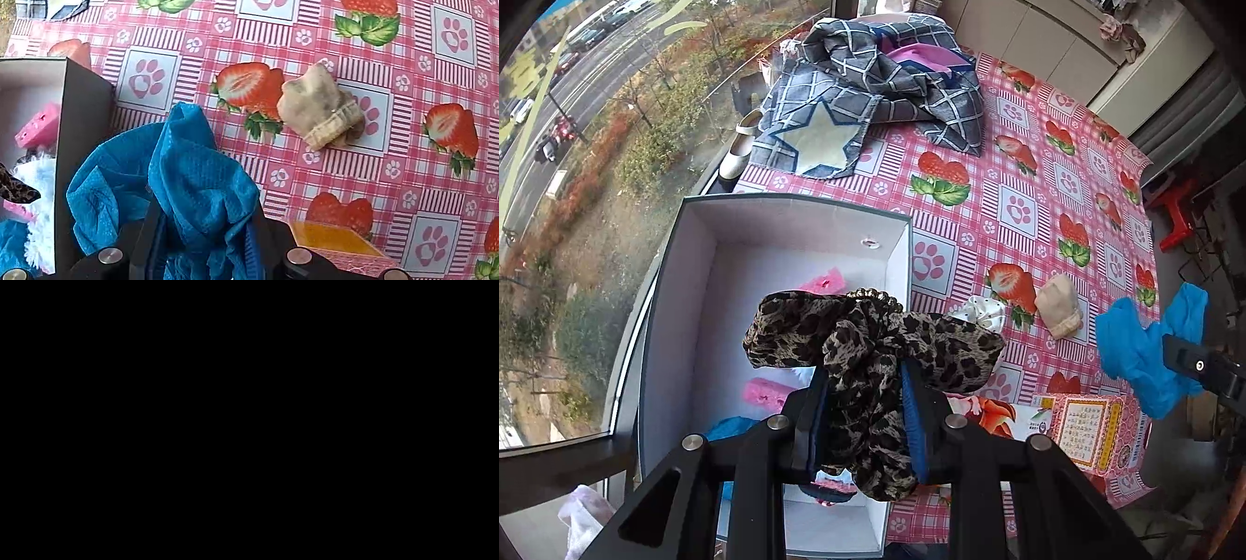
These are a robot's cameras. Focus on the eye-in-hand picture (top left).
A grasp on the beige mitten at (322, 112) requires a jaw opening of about 6.3 cm.
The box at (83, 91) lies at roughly 30.9 cm from the camera.
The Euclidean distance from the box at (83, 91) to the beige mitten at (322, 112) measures 23.6 cm.
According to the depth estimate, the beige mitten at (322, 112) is 28.6 cm from the camera.
